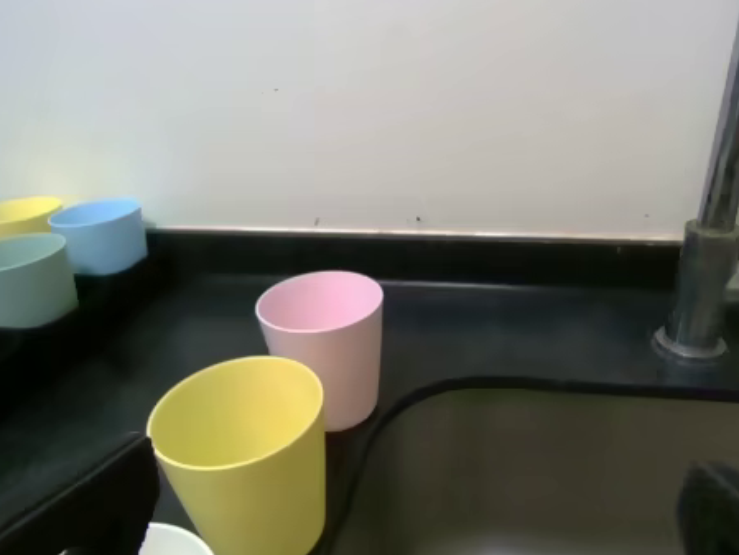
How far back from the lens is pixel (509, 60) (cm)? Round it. About 44 cm.
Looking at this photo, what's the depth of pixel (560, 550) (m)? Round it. About 0.26 m.
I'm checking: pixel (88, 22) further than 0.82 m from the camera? No.
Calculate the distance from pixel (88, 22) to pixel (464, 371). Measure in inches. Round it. About 18 in.
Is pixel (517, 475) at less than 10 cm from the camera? No.
